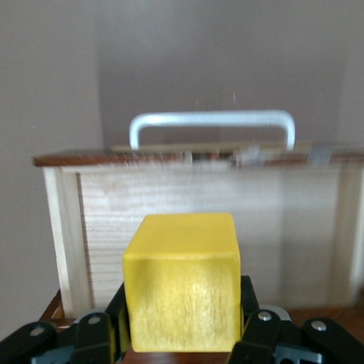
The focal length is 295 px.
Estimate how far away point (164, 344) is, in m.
0.128
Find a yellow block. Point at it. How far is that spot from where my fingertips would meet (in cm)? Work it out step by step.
Where the fingertips would meet: pixel (187, 290), depth: about 16.4 cm
Yellow block: pixel (181, 280), depth: about 12.4 cm
Ahead = object depth - fingertip depth = 12.4 - 16.4 = -4.0 cm
Right of the fingertips: about 0.0 cm
Down from the fingertips: about -1.8 cm
Distance = sqrt(ahead^2 + right^2 + down^2) = sqrt((-4.0)^2 + 0.0^2 + (-1.8)^2) = 4.4 cm
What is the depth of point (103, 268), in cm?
36.0
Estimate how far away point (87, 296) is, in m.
0.355
